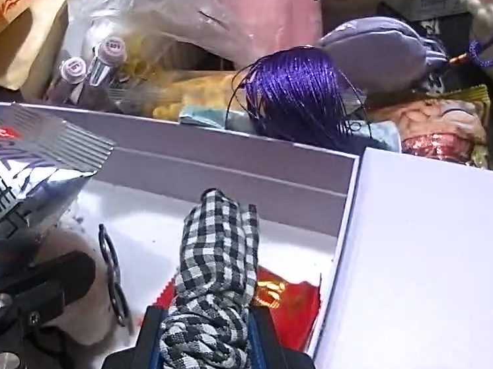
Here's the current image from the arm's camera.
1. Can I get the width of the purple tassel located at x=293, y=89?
0.038m.
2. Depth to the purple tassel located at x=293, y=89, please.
0.148m.
